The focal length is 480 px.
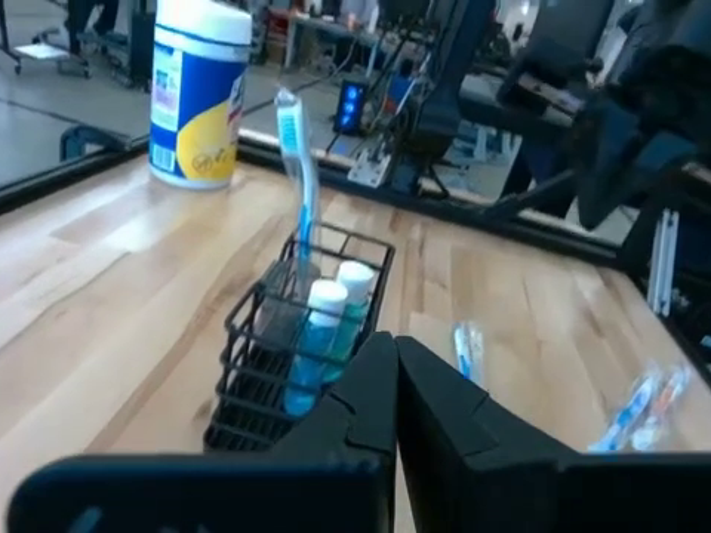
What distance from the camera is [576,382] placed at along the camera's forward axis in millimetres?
480

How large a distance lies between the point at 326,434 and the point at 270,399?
30.3 centimetres

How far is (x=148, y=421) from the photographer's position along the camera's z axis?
31.9 cm

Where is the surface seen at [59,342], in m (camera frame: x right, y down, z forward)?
(-0.224, 0.058, 0.358)

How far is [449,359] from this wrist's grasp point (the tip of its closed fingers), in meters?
0.37

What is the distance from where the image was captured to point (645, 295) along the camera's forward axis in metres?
0.73

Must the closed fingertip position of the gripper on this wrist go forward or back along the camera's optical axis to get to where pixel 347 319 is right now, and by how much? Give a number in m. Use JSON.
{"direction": "forward", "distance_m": 0.192}

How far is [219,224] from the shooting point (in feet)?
1.93

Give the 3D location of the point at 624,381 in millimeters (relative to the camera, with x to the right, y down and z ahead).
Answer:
(283, 121, 504)

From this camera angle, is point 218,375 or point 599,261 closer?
point 218,375

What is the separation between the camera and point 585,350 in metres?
0.54

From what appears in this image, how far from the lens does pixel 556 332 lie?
1.836 ft

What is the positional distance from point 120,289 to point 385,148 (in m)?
0.45

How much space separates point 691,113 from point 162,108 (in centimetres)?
55.8

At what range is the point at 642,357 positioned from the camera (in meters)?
0.56

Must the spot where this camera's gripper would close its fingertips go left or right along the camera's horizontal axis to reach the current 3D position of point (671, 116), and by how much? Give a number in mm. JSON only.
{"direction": "right", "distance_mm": 194}

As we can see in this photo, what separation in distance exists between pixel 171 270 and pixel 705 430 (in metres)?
0.55

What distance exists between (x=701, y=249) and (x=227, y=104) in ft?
2.58

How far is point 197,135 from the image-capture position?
2.021 feet

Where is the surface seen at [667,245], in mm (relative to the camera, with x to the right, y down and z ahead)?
(465, -32, 717)

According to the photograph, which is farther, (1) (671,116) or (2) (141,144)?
(2) (141,144)

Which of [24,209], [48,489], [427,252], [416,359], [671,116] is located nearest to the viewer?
[48,489]

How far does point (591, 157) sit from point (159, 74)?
1.670 feet

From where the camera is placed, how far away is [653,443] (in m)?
0.42

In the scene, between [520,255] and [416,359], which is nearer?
[416,359]

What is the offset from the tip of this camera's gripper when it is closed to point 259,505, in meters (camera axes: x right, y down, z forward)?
(-0.016, -0.002, -0.073)

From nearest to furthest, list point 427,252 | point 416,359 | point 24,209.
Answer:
point 416,359 < point 24,209 < point 427,252
